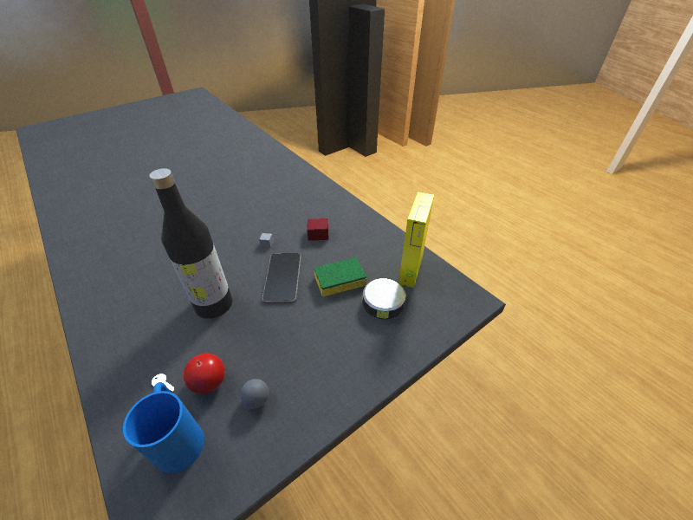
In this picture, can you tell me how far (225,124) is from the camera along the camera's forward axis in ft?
4.50

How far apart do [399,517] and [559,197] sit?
6.841ft

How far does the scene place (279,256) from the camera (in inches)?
32.54

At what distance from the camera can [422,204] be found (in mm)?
683

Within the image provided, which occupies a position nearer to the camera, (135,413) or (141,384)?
(135,413)

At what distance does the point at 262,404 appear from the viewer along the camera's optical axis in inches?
22.34

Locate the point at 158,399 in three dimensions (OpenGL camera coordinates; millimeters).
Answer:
(-263, -194, -501)

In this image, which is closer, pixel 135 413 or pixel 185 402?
pixel 135 413

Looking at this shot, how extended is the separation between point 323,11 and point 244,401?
228.0 cm

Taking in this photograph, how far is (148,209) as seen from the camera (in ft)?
3.21

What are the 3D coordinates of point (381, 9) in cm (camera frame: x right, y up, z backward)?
(20.6, 146.6, -210.7)

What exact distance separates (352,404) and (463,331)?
10.02 inches

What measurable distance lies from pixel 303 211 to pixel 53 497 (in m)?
1.20

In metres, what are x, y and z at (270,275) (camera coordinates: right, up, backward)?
(-0.166, -0.033, -0.785)

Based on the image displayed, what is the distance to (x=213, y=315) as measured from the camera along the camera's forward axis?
70.6 centimetres

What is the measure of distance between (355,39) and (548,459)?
2391 mm

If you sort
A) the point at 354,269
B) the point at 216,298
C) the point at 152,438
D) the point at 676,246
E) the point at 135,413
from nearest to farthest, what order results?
the point at 135,413 → the point at 152,438 → the point at 216,298 → the point at 354,269 → the point at 676,246

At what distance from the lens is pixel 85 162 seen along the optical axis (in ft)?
3.82

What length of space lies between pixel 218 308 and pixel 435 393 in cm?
98.0

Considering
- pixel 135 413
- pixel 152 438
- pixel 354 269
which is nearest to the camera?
pixel 135 413

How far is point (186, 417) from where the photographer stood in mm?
487

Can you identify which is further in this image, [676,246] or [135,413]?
[676,246]

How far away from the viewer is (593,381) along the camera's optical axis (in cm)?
139.8
